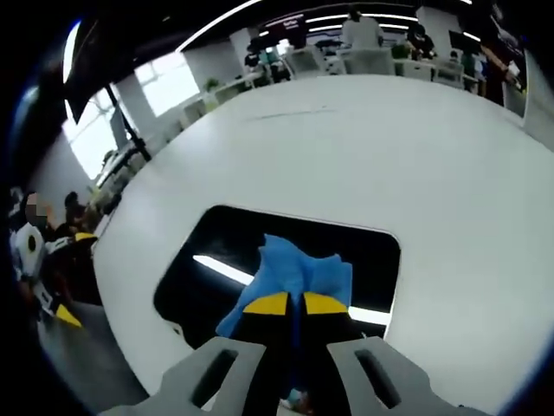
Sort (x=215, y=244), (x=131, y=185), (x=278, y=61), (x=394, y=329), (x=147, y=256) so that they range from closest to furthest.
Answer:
(x=394, y=329) → (x=215, y=244) → (x=147, y=256) → (x=131, y=185) → (x=278, y=61)

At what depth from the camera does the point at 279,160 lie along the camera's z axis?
27.0 centimetres

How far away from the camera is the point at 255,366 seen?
0.149 ft

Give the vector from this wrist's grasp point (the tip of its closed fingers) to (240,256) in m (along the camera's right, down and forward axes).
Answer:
(-0.057, -0.012, 0.041)

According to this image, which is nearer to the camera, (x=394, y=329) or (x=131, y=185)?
(x=394, y=329)

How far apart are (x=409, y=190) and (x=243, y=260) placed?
0.191 m

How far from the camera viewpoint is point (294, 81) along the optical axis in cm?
82.2

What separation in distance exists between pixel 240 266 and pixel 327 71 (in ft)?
6.797

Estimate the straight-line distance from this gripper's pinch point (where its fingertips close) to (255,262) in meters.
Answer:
0.053

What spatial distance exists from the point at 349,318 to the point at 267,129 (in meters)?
0.387

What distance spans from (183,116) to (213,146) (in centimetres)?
459.3

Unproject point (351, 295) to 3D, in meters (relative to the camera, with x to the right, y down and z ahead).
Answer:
(0.047, 0.061, 0.119)

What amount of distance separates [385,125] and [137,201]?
605 millimetres

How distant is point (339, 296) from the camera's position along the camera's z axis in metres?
0.107

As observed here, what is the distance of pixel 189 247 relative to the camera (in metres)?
0.196

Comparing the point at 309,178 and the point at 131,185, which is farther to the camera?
the point at 131,185

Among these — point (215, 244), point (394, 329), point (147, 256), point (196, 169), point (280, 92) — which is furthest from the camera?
point (280, 92)

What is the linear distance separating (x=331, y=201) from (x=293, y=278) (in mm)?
103

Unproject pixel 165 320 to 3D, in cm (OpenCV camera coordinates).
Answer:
(-12.9, 11.4, 13.6)

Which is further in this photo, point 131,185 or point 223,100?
point 223,100

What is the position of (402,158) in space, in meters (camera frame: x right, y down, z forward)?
(0.156, -0.073, 0.206)

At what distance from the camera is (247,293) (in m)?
0.122

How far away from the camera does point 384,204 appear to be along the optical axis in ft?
0.554

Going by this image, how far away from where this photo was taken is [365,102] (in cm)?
37.0

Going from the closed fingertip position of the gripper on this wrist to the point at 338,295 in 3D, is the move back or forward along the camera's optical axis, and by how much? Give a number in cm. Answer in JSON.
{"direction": "back", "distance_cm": 2.0}

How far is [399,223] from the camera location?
150 millimetres

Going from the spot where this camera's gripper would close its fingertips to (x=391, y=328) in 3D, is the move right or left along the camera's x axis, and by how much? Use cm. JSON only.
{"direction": "right", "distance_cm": 6.4}
